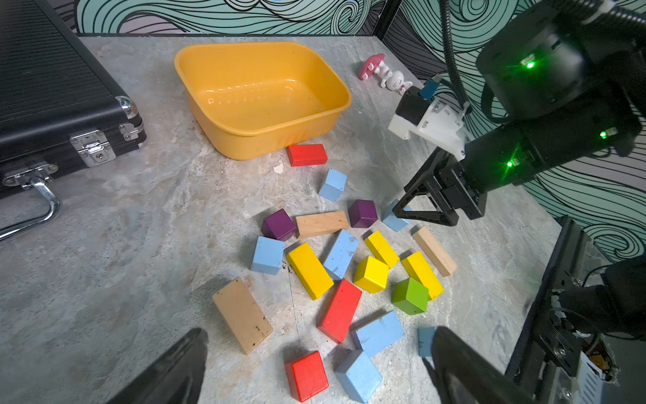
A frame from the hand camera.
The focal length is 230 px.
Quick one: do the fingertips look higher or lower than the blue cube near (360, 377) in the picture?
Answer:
Higher
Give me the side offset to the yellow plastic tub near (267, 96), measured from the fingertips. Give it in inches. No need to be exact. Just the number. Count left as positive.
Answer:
4
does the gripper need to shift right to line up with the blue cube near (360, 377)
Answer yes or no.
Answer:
Yes
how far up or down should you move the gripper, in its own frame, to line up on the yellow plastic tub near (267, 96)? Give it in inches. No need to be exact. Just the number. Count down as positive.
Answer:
-3
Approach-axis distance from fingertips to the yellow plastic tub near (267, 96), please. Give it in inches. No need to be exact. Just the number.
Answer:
15
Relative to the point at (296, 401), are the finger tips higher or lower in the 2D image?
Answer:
Higher
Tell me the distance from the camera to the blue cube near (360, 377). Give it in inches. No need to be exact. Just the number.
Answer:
9
